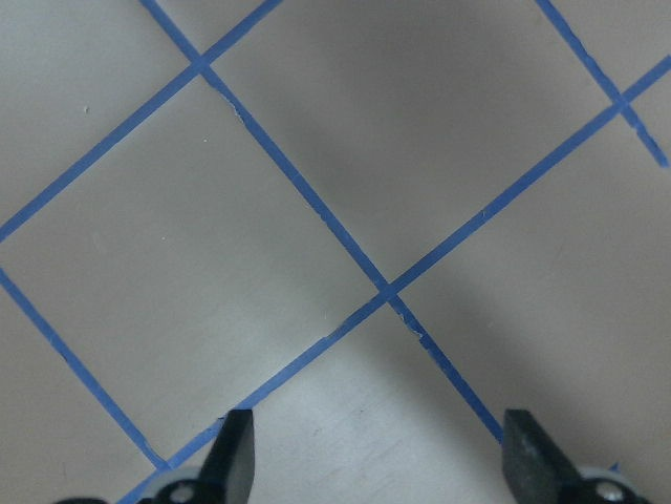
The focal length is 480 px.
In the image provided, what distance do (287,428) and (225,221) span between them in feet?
0.600

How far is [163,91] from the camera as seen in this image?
395 mm

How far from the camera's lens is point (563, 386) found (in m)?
0.411

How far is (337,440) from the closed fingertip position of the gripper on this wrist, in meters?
0.273

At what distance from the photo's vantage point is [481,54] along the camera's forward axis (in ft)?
1.294

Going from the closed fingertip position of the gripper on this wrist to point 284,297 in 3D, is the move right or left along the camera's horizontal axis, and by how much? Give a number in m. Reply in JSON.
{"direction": "left", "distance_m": 0.058}

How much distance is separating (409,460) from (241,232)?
24.0cm

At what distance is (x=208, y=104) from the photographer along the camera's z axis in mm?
396

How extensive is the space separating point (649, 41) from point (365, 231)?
0.917ft

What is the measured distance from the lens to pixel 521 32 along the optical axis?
0.393 m

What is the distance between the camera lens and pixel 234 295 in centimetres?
40.5

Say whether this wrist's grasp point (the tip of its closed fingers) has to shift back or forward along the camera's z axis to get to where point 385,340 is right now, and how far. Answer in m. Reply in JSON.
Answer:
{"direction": "forward", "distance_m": 0.247}

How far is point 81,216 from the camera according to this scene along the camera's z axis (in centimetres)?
40.1

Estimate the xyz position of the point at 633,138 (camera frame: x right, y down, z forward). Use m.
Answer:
(0.242, -0.093, 0.399)

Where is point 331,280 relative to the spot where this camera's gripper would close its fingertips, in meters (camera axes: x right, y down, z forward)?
(-0.019, -0.034, 0.244)

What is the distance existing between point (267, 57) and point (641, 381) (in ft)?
1.357

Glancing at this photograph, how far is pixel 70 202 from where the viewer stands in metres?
0.400

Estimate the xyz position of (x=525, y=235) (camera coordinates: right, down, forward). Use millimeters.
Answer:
(154, -13, 403)

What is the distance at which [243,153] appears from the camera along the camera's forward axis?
39.8 centimetres

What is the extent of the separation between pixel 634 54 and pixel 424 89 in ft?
0.575

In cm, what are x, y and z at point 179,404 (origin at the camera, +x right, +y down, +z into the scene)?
(-13.6, 13.0, 41.0)

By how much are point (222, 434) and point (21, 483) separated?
40.0 cm
